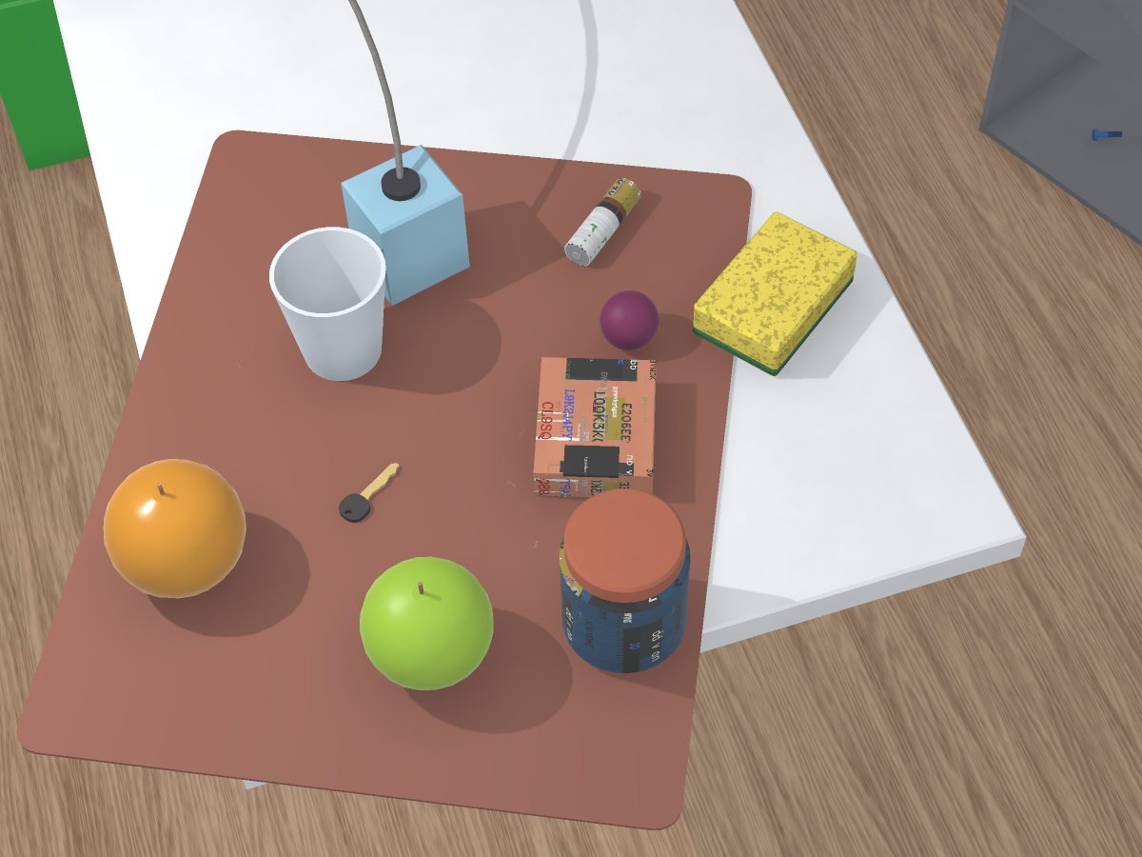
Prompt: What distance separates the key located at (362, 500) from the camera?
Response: It's roughly 1.19 m from the lens.

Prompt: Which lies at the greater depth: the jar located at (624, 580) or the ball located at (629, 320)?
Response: I'd go with the ball.

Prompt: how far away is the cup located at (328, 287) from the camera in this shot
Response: Estimated at 1.25 m.

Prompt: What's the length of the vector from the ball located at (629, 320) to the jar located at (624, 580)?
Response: Straight line: 0.24 m.

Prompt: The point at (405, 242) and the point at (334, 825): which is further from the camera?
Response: The point at (334, 825) sits farther back.

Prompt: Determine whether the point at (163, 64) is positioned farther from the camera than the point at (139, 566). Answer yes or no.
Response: yes

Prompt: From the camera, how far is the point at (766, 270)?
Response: I'd estimate 1.25 m.

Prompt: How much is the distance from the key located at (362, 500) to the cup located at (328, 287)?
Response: I'd say 0.15 m.

